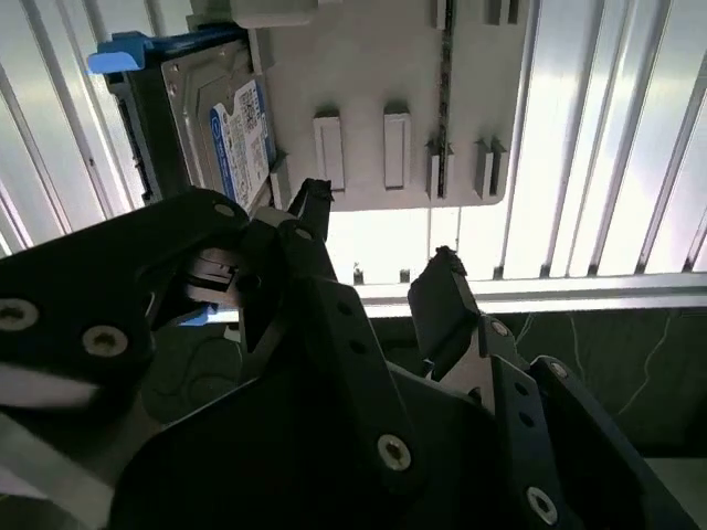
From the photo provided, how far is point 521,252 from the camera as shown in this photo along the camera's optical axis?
36.2 centimetres

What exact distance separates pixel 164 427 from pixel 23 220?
0.383 meters

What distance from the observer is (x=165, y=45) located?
0.158 m

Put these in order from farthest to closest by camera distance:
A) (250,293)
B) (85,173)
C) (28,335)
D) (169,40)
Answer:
(85,173) → (169,40) → (250,293) → (28,335)

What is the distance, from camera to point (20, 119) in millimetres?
314

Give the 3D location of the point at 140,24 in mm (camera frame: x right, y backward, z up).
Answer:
(-136, -280, 154)

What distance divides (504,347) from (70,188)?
355 mm

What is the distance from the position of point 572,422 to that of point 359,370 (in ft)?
0.193

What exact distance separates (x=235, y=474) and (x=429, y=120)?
279 mm

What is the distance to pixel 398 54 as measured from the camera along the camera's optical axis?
27.8 cm

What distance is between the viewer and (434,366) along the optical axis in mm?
125

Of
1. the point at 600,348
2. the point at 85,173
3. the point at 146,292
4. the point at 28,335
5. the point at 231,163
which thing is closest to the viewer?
the point at 28,335

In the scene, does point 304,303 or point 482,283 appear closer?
point 304,303

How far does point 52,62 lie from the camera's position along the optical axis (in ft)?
0.961

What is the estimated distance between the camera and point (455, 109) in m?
0.295

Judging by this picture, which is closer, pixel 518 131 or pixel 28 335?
pixel 28 335

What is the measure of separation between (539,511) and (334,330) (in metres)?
0.043

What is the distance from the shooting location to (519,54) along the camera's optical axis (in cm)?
27.9

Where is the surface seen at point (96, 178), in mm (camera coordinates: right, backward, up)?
(-199, -339, 66)

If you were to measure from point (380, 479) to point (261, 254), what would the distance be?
0.063m

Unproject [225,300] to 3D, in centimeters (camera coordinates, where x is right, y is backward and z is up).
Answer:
(-2.9, -10.3, -0.9)

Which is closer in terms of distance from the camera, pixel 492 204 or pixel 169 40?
pixel 169 40

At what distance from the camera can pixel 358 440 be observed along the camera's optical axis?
62 millimetres
